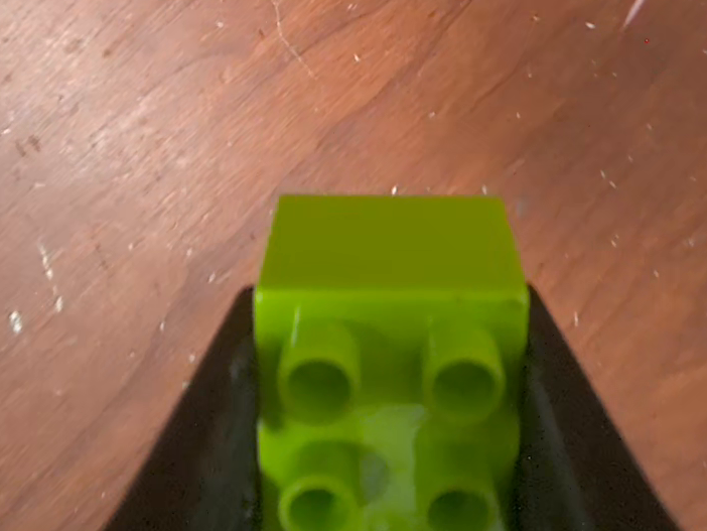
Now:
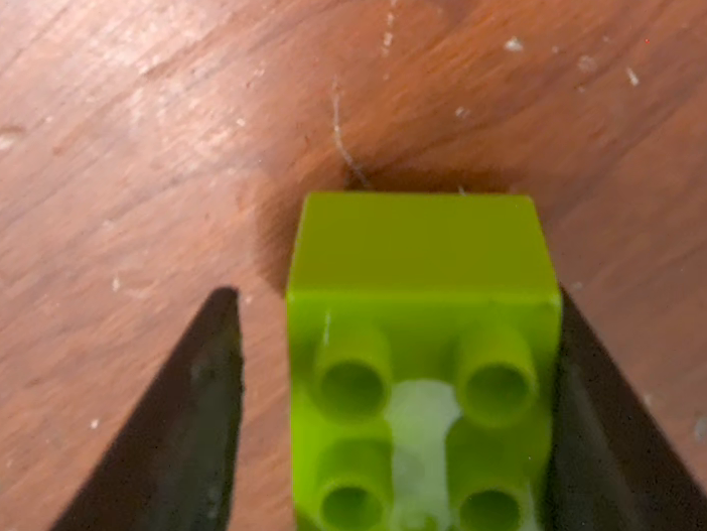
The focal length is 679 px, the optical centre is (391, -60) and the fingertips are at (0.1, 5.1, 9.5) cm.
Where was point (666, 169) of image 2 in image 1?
[474, 34]
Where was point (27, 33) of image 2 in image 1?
out of view
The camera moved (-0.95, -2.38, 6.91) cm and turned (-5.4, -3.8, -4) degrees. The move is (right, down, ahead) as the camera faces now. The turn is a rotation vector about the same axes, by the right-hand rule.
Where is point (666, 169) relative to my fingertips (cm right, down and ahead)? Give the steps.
Match in image 1: (474, 34)
Lens distortion: small
Corrected for the turn = (474, 34) rotated by (5.4, 3.8, 4) degrees = (515, -23)
Shift in y = -23 - 169 = -192 px
Pixels from centre = -23 - (-60) = 37 px
Depth = (focal length · move down - pixels from centre · move ahead) / shift = (679 · (-2.38) - 37 · 6.91) / (-192) = (-1616.02 - 255.67) / (-192) = -1871.69 / (-192) = 9.7 cm
Right of the camera ≈ 4.0 cm
Down from the camera ≈ 3.1 cm
From the fingertips = (right, down, depth) - fingertips = (4.0, 3.1, 9.7) - (0.1, 5.1, 9.5) = (3.9, -2.0, 0.2) cm
Is that point where the fingertips would close? maybe
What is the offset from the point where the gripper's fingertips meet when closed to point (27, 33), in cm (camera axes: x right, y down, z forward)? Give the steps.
Match in image 1: out of view, so can't triangulate
Depth ≈ 9.5 cm
Right of the camera = (x - centre x) · depth / focal length = (27 - 391) · 9.5 / 679 = -5.1 cm
Down from the camera = (y - centre y) · depth / focal length = (33 - (-60)) · 9.5 / 679 = 1.3 cm
From the fingertips = (right, down, depth) - fingertips = (-5.1, 1.3, 9.5) - (0.1, 5.1, 9.5) = (-5.2, -3.8, 0.0) cm
Is that point where the fingertips would close? no
